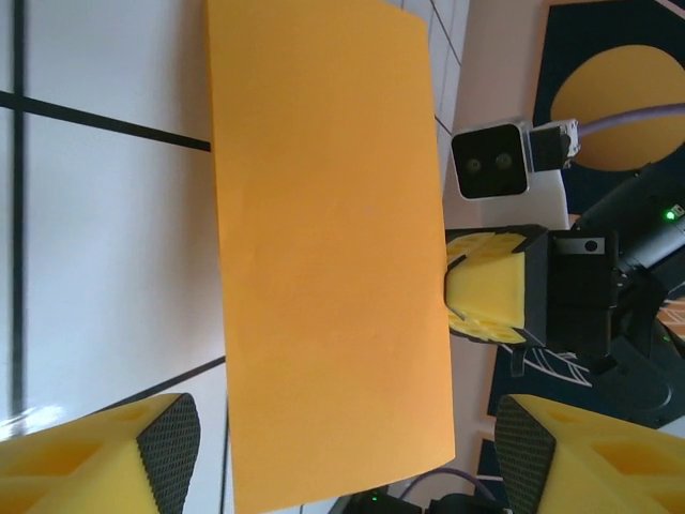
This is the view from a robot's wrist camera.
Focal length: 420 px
> Would the paper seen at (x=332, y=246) remain out ahead of the end effector after it moves 0.03 meters forward?
1: Yes 2: No
1: Yes
> How far should you strafe to line up with the paper?
Left 0.005 meters.
